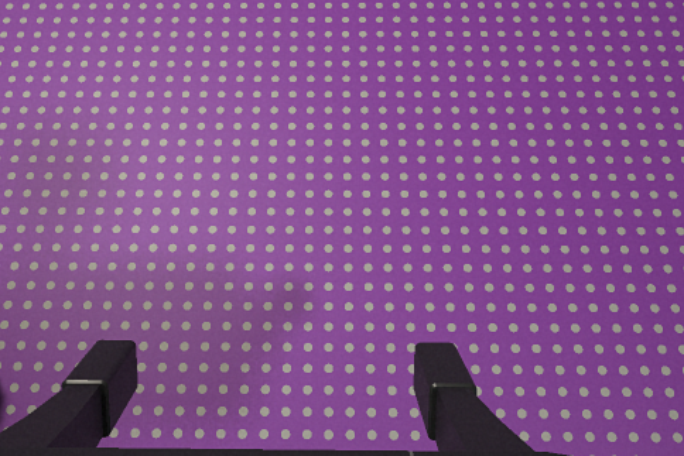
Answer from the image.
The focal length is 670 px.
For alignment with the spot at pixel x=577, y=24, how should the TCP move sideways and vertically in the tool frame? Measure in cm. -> 13.1 centimeters right, 9.3 centimeters up
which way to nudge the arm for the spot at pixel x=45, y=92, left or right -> left
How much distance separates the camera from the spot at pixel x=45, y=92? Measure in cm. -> about 30.5 centimeters
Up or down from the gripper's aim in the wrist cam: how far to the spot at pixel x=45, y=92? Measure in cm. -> 6.2 centimeters up
